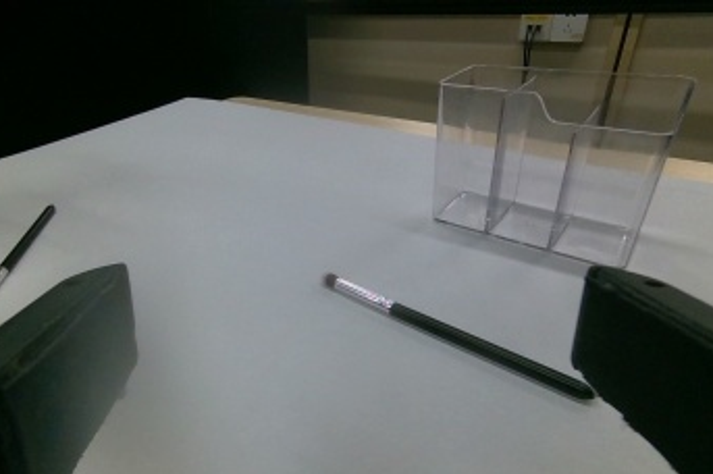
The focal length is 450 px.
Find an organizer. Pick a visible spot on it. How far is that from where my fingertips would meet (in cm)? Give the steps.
Where the fingertips would meet: at (347, 274), depth ≈ 11.2 cm
Organizer: at (556, 136), depth ≈ 25.5 cm
Forward = object depth - fingertip depth = 25.5 - 11.2 = 14.3 cm
Right of the fingertips ≈ 13.0 cm
Down from the fingertips ≈ -7.0 cm
Straight-line distance = sqrt(forward^2 + right^2 + down^2) = sqrt(14.3^2 + 13.0^2 + (-7.0)^2) = 20.6 cm
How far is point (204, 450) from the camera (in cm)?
19.3
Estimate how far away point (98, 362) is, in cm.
7.5
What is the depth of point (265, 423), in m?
0.203
